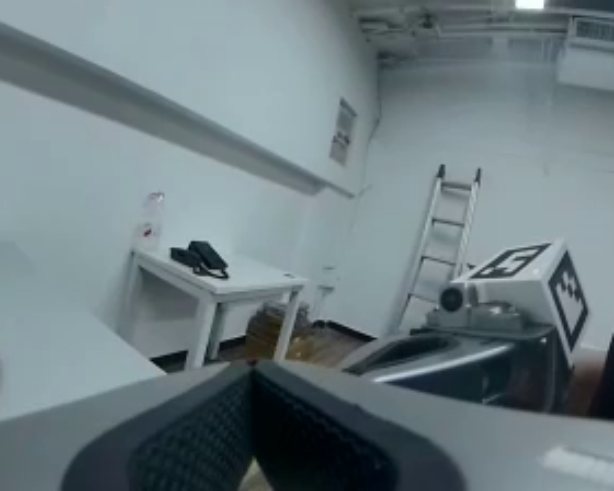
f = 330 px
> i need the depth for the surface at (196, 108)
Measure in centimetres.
Approx. 142.4 centimetres.
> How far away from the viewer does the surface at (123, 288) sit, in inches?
Approx. 58.2 inches.
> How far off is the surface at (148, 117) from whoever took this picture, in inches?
Approx. 53.2 inches.
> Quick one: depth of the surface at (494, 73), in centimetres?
Approx. 309.3 centimetres.
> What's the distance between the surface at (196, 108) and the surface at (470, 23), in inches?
Approx. 108.5 inches.
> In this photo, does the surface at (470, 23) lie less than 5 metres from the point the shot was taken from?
Yep.
